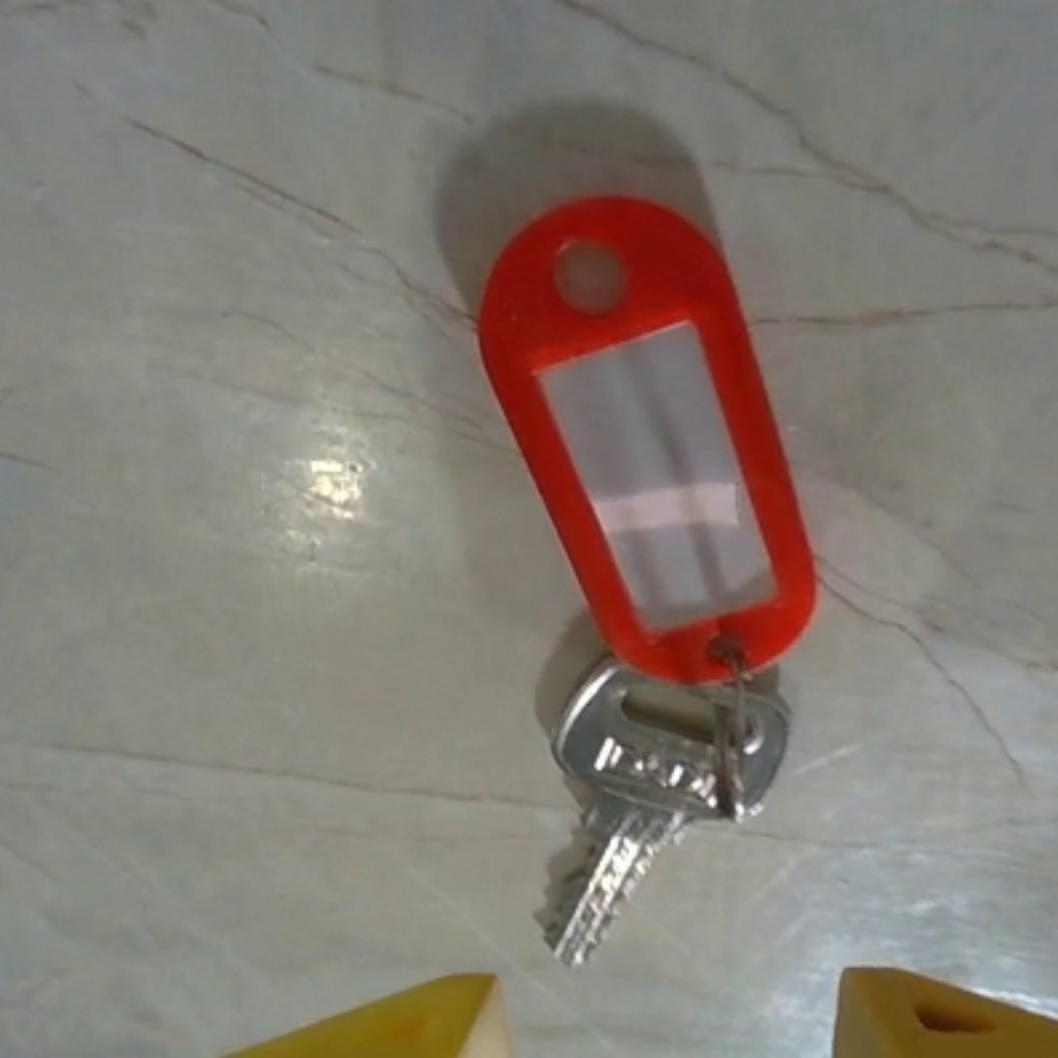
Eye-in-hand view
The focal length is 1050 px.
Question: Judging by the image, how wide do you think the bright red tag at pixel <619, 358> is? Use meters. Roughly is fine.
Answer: 0.02 meters.

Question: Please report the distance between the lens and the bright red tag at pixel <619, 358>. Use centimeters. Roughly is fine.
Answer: 9 centimeters.

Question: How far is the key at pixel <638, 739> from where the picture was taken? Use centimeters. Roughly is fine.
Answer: 12 centimeters.

